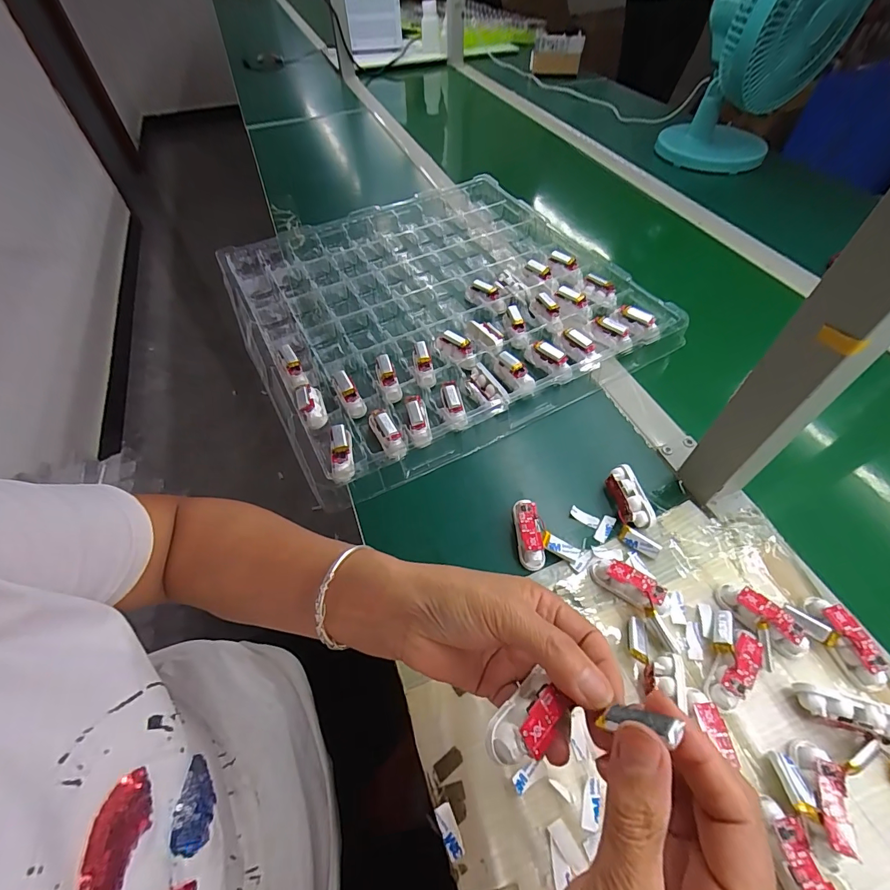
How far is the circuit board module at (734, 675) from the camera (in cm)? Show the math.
Edge pixels: (758, 639), (713, 702)
Physical span ≈ 5.5 cm
Span in the image = √((758 - 713)² + (702 - 639)²) = 77 px
Focal length ≈ 420 px
Depth = focal length × physical span / span in the image = 420 × 5.5 / 77 = 30.0 cm
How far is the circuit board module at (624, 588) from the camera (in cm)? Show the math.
Edge pixels: (593, 564), (664, 606)
Physical span ≈ 6.6 cm
Span in the image = √((664 - 593)² + (606 - 564)²) = 82 px
Depth = focal length × physical span / span in the image = 420 × 6.6 / 82 = 33.8 cm
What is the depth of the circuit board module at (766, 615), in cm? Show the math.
Edge pixels: (721, 586), (807, 651)
Physical span ≈ 8.1 cm
Span in the image = √((807 - 721)² + (651 - 586)²) = 108 px
Depth = focal length × physical span / span in the image = 420 × 8.1 / 108 = 31.5 cm
